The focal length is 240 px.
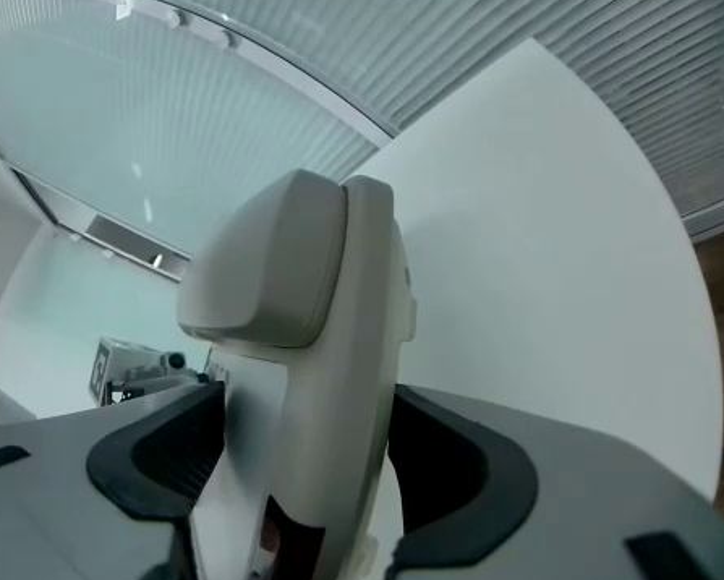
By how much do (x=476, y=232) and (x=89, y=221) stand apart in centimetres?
245.6

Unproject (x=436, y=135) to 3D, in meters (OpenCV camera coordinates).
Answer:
(0.105, -0.194, 0.284)

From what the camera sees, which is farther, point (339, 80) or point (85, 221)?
point (85, 221)

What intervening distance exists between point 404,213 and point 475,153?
0.104m

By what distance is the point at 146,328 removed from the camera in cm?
139.4

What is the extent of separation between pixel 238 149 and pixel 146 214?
0.616 m

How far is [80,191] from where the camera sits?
55.5 cm

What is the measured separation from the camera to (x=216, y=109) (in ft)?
1.168

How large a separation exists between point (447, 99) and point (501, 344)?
31.8 centimetres

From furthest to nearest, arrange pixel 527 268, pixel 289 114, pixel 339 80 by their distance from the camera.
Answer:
1. pixel 289 114
2. pixel 339 80
3. pixel 527 268

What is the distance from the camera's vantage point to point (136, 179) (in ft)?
1.719

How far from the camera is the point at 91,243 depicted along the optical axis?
3.716ft

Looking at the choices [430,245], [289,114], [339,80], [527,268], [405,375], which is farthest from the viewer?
[289,114]

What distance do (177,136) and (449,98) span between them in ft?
1.925

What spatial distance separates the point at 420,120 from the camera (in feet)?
1.058

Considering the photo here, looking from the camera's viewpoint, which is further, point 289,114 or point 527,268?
point 289,114

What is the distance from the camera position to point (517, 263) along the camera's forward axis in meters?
0.171

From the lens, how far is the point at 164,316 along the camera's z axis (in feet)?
4.913

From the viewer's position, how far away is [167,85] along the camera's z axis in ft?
0.941

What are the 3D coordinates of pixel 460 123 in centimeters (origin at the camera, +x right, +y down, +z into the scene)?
(12.7, -19.1, 25.5)

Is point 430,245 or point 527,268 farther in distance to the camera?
point 430,245

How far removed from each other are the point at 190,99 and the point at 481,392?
64.2 cm

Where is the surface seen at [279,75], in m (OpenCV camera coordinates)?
(-0.118, -0.355, 0.298)
